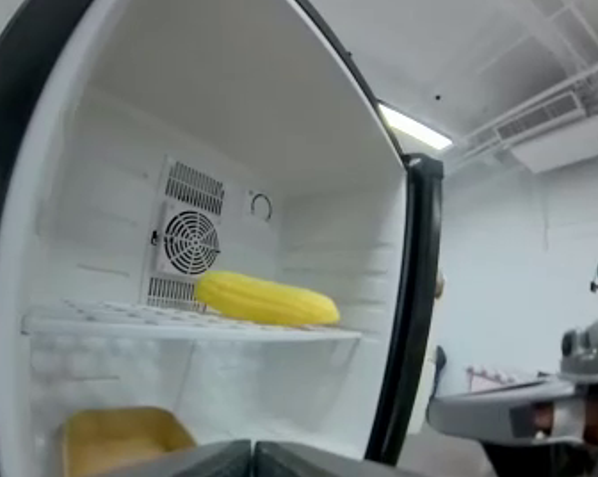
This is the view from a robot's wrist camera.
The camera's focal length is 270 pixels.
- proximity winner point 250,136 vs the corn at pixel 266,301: The corn at pixel 266,301
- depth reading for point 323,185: 44.5 centimetres
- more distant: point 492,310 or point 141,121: Point 492,310
